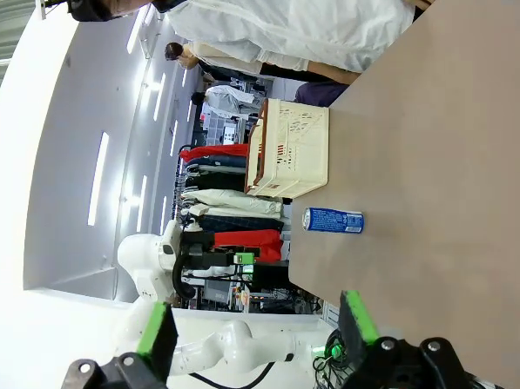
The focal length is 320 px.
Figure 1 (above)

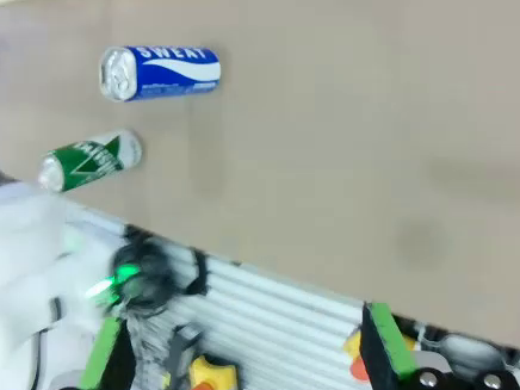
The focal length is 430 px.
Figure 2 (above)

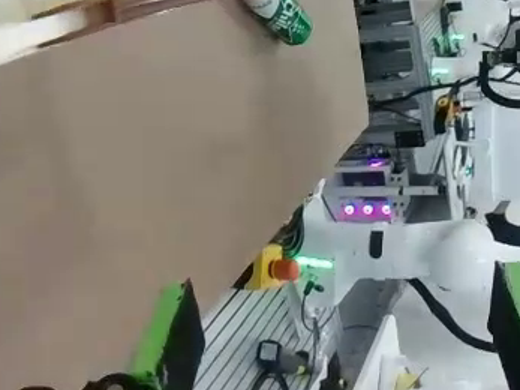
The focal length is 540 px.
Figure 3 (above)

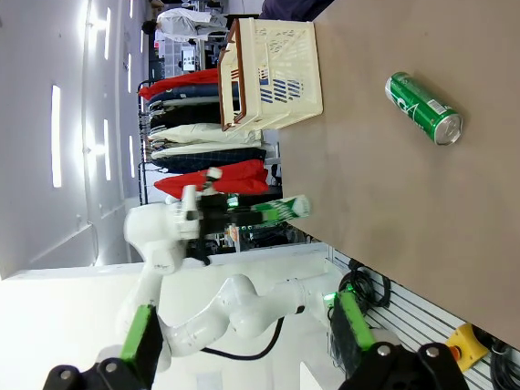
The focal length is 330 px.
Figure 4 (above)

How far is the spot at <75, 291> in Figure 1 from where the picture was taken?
291 cm
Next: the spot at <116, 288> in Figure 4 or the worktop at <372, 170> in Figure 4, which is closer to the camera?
The worktop at <372, 170> in Figure 4
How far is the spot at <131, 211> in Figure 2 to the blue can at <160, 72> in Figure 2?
27 cm
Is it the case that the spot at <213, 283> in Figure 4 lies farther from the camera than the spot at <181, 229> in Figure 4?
Yes
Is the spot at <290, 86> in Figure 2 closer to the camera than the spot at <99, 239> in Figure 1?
Yes
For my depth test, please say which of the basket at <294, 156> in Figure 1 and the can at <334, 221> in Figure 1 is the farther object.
The basket
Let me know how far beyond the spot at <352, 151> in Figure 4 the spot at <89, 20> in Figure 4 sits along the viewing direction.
311 cm
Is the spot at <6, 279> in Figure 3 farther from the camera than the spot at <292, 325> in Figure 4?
No
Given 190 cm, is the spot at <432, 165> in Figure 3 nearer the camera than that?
No
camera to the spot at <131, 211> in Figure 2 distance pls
60 cm
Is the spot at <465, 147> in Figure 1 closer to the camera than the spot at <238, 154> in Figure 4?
Yes
